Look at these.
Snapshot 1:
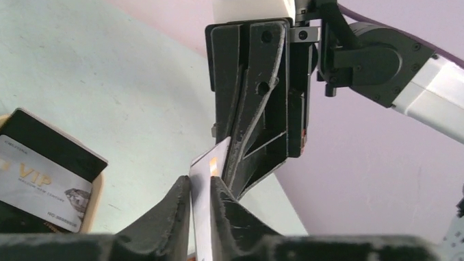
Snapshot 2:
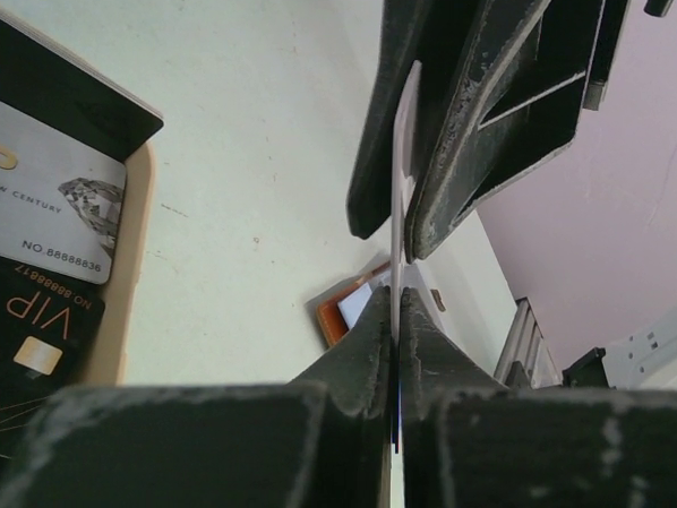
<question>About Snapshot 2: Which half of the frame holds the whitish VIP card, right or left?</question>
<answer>Left.</answer>
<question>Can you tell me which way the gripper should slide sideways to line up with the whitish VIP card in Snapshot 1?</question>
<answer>Left.</answer>
